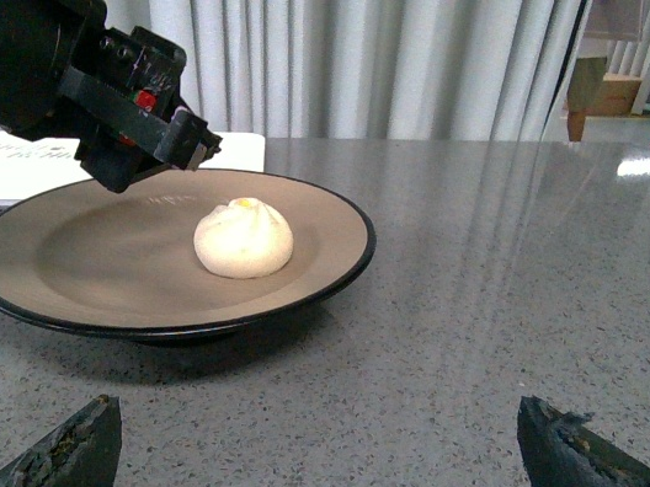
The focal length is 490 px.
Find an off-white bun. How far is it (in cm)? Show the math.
Pixel: (241, 239)
Endpoints: (193, 238), (292, 238)
Span in the image = 292 - 193 = 99 px
Physical span ~ 5.7 cm
Depth = focal length * physical span / span in the image = 490 * 5.7 / 99 = 28.2 cm
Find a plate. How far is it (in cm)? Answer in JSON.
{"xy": [84, 258], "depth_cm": 29.4}
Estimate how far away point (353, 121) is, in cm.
68.8
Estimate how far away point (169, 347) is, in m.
0.261
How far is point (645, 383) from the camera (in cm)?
23.9
